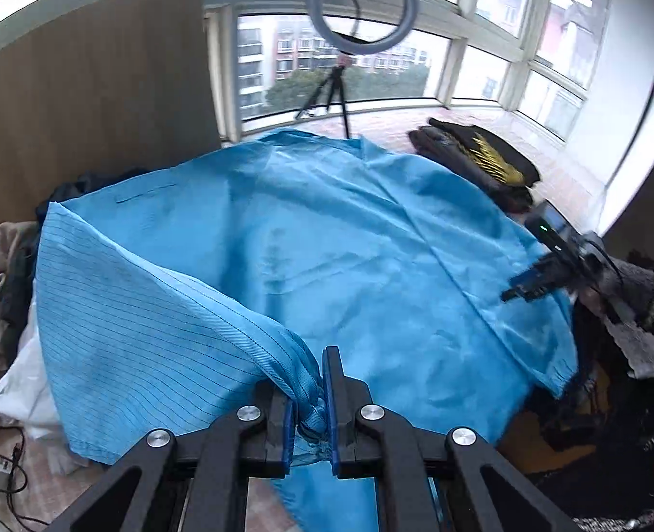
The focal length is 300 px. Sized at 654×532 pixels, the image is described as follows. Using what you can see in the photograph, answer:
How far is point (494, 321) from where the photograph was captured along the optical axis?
36.5 centimetres

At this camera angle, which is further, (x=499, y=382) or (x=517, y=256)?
(x=517, y=256)

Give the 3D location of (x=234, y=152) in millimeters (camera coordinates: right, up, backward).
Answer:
(-170, 211, -503)

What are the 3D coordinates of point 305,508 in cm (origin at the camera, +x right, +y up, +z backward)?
(-1.7, -22.8, -21.0)

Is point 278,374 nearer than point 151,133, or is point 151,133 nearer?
point 278,374

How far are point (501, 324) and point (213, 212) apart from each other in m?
0.45

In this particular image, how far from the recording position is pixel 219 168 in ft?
1.57

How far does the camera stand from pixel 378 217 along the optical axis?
0.46 m

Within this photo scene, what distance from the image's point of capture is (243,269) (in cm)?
37.2

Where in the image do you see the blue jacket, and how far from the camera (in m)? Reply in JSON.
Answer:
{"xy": [340, 258], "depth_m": 0.405}

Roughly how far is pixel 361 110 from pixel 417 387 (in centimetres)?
77.7

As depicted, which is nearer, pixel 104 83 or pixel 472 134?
pixel 104 83

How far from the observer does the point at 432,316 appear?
0.36m

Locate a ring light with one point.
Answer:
(361, 3)

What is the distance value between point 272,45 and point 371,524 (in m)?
0.88

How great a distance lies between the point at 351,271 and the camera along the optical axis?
1.287 ft

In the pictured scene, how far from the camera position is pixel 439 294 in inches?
15.32

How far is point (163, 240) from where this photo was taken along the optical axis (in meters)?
0.36

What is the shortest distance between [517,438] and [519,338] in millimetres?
140
